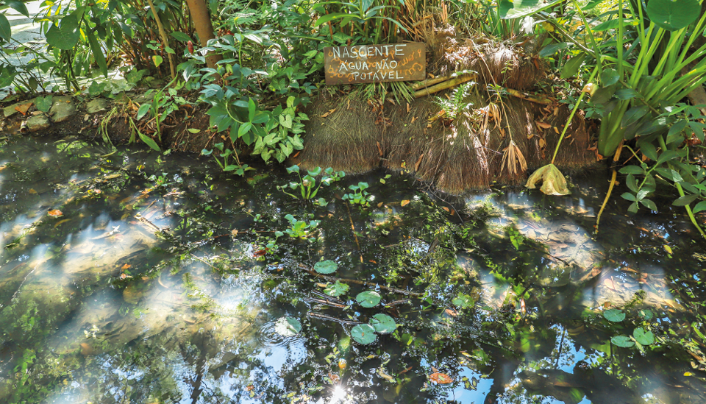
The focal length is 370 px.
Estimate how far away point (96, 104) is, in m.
3.18
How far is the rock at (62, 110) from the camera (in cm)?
319.1
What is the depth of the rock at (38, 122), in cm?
314.8
